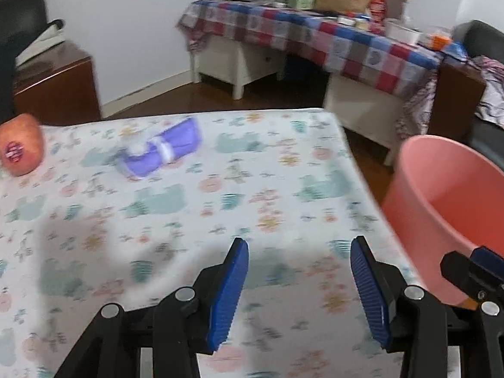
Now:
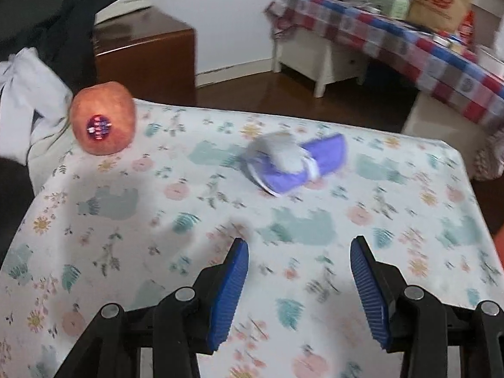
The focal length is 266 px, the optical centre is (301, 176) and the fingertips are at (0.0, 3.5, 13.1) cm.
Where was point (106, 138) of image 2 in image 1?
[21, 159]
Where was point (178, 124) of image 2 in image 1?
[75, 139]
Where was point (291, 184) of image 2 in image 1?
[150, 167]
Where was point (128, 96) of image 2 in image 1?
[35, 123]
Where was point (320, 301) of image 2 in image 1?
[166, 259]
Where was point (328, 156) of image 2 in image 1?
[181, 138]
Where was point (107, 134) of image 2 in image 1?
[21, 156]
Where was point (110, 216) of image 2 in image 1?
[26, 218]
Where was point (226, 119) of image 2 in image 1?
[109, 127]
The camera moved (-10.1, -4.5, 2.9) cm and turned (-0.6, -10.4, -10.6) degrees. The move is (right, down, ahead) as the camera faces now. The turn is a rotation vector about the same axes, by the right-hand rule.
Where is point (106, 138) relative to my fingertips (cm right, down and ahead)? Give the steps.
Same point in image 1: (21, 159)
Lens distortion: too large to triangulate
Depth by eye ≈ 21.1 cm
Right of the camera ≈ -19.4 cm
Down from the camera ≈ -3.9 cm
From the fingertips = (right, down, depth) − fingertips = (-19.4, -3.9, 21.1) − (0.0, 3.5, 13.1) = (-19.4, -7.4, 8.0) cm
Would closing now pinch that exact spot? no
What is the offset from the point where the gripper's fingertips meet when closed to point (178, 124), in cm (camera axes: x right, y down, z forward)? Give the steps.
Same point in image 1: (75, 139)
Lens distortion: too large to triangulate
Depth by eye ≈ 28.4 cm
Right of the camera ≈ -14.4 cm
Down from the camera ≈ -6.1 cm
From the fingertips = (right, down, depth) − fingertips = (-14.4, -6.1, 28.4) − (0.0, 3.5, 13.1) = (-14.4, -9.6, 15.3) cm
Would closing now pinch that exact spot? no
